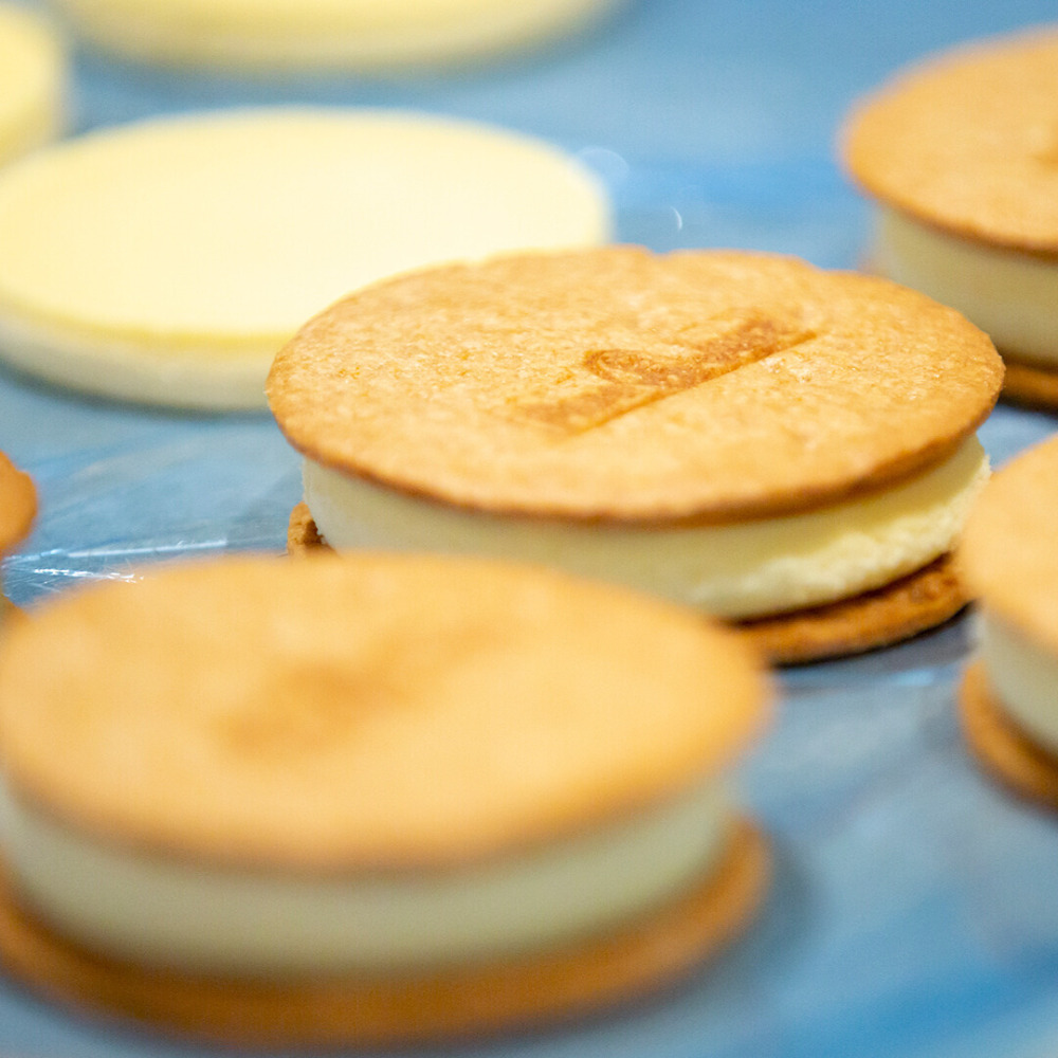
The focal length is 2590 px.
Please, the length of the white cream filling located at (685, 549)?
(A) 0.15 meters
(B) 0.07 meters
(B) 0.07 meters
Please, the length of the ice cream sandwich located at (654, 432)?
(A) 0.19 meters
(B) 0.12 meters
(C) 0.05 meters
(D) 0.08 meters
(D) 0.08 meters
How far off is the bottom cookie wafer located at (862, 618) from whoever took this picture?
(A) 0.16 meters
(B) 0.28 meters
(B) 0.28 meters
